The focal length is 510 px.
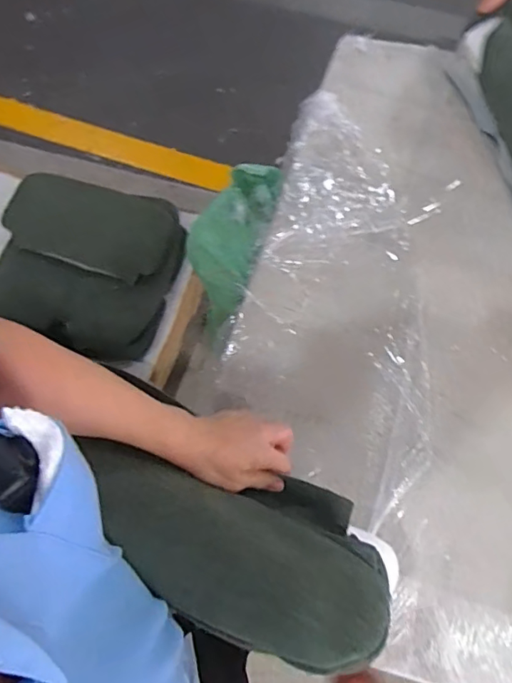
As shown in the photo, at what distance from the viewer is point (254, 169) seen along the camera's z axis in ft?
3.07

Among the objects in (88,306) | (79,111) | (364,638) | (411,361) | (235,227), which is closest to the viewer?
(364,638)

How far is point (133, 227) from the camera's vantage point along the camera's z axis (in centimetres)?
141.5

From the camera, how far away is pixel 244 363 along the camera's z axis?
28.80 inches

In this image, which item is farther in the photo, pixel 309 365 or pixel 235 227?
pixel 235 227

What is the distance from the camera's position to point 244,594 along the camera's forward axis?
1.435ft

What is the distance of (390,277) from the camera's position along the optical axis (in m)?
0.77

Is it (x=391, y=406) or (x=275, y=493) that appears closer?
(x=275, y=493)

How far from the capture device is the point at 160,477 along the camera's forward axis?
0.53 metres

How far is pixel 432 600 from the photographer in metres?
0.63

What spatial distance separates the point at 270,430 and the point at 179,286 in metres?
0.91

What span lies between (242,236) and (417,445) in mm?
483

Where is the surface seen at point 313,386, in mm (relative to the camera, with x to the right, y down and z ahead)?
(82, 65, 724)

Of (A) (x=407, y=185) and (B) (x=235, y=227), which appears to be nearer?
(A) (x=407, y=185)

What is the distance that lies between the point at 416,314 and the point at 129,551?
0.52 m

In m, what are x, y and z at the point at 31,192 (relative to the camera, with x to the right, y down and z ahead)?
(-0.604, -0.400, 1.382)

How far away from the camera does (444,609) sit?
0.62 metres

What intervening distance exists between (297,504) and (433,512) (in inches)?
7.81

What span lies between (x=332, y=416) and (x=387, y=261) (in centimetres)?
25.9

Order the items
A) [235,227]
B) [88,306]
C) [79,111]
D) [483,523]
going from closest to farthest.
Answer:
[483,523] → [235,227] → [88,306] → [79,111]

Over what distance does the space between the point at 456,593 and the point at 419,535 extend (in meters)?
0.08

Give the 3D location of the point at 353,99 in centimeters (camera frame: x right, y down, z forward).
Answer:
(17.2, -42.8, 90.3)

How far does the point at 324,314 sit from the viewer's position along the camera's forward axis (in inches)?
29.99
